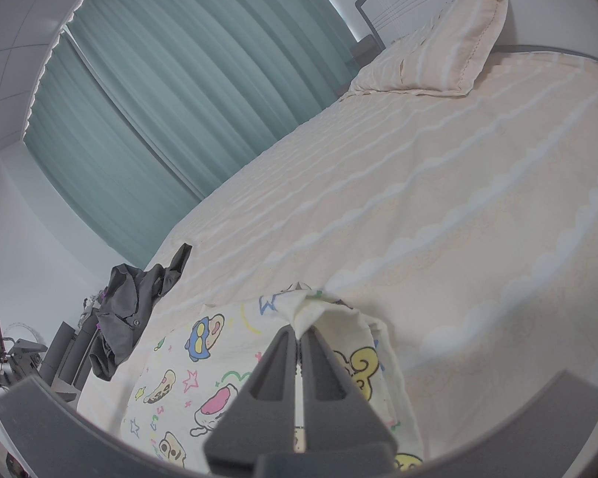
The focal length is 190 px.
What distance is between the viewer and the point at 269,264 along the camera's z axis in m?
0.24

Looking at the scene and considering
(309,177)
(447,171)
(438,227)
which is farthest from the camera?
(309,177)

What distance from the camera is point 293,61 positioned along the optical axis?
3.351 ft

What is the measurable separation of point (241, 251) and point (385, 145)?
0.969 ft

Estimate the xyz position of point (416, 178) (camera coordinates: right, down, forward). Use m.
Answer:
(0.129, -0.065, 0.184)

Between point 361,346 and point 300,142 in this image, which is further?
point 300,142

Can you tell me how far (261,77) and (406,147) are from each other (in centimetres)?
135.4

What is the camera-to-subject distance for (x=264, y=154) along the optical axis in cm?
97.5

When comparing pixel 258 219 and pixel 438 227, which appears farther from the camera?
pixel 258 219

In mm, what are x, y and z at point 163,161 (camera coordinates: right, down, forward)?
(-1159, -645, 1337)

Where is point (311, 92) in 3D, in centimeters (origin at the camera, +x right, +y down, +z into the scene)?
(9.9, -106.0, 117.2)

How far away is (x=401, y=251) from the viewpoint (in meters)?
0.14

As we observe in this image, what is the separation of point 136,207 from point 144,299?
1.76m

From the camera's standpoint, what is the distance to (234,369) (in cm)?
11.8

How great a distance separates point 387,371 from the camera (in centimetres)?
8.9

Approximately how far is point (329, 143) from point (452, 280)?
0.42 metres

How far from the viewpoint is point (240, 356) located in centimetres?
11.8

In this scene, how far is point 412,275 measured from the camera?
0.420 feet

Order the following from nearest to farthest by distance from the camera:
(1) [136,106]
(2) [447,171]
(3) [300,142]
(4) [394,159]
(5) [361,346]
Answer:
(5) [361,346]
(2) [447,171]
(4) [394,159]
(3) [300,142]
(1) [136,106]

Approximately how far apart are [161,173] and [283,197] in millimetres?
1639

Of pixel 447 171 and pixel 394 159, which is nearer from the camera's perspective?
pixel 447 171

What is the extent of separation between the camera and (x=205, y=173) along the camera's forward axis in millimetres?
1448
